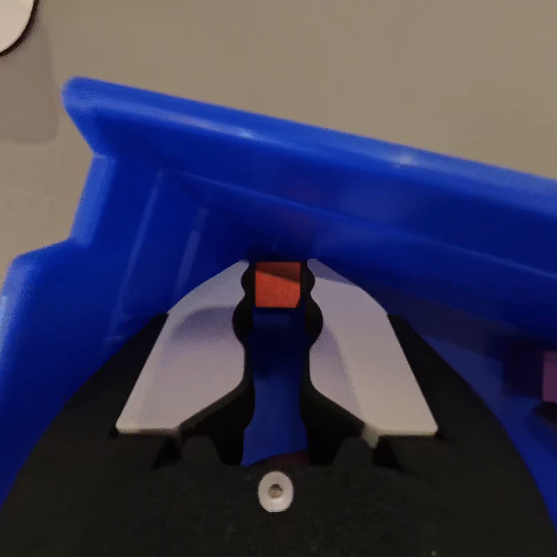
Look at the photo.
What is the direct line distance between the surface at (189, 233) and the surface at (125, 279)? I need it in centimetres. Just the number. 2.7
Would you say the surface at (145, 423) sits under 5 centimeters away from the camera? No.
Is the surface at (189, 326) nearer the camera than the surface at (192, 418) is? No.
